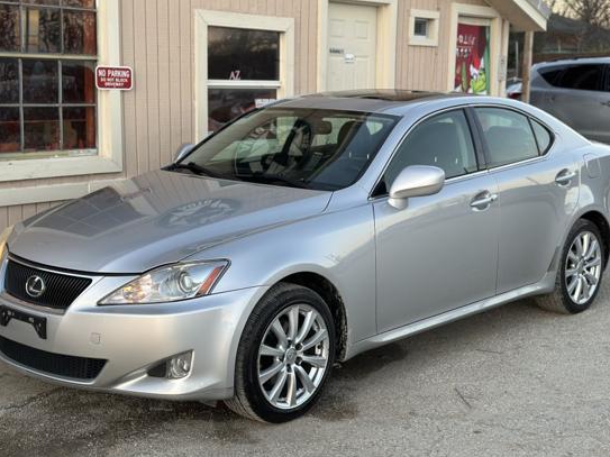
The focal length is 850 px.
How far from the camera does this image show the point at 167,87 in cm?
694

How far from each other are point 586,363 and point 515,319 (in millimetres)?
948

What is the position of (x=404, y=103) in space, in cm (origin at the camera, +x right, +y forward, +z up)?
(61, 521, 76)

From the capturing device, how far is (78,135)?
6576mm

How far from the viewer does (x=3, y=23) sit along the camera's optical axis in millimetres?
5971

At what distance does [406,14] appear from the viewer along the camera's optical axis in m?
8.95

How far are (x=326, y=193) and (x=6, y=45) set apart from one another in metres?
2.90

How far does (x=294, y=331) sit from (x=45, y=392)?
58.3 inches

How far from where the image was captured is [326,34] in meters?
8.12

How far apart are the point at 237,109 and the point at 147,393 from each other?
4254 mm

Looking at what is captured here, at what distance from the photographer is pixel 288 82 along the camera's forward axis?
7.92m

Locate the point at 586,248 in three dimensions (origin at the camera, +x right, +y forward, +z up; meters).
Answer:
(2.02, 6.13, -0.14)

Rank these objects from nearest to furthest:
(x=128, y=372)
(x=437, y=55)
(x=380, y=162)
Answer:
(x=128, y=372), (x=380, y=162), (x=437, y=55)

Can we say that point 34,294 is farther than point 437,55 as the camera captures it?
No

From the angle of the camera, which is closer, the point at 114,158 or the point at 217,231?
the point at 217,231

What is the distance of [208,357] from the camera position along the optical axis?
3.80 m

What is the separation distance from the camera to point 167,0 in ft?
22.4

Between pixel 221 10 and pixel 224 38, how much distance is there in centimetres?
26

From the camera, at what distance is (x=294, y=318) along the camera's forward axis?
4128mm

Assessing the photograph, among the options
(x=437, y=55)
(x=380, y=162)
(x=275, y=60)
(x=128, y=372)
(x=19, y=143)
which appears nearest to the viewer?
(x=128, y=372)

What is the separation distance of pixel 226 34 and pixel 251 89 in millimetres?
590

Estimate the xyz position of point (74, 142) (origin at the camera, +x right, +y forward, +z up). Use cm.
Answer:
(-177, 656, 67)
